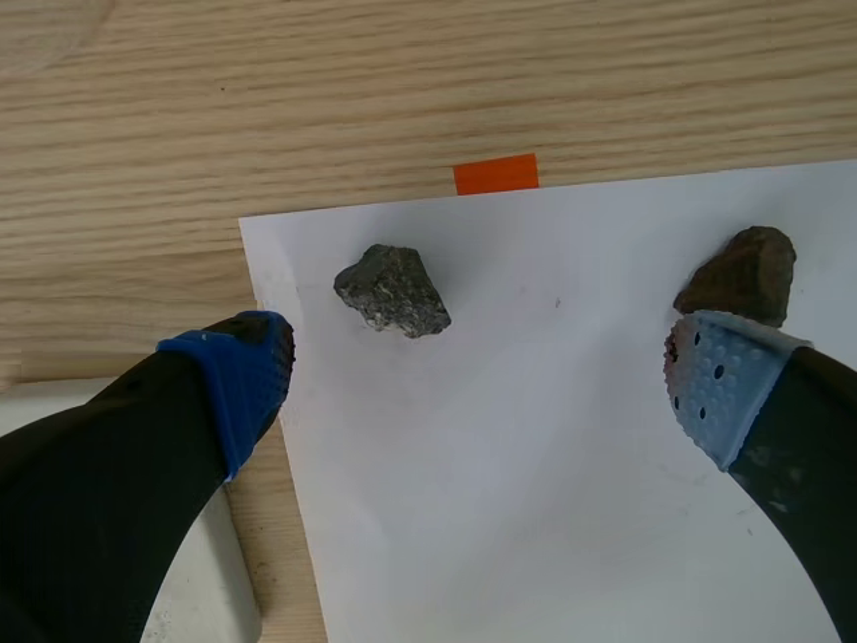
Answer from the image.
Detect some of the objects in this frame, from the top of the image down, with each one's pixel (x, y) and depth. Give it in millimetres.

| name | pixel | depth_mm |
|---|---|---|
| orange tape piece | [517, 172] | 128 |
| gray rock | [751, 277] | 117 |
| gray rock | [391, 287] | 121 |
| white paper sheet | [522, 472] | 157 |
| white plastic object | [205, 595] | 164 |

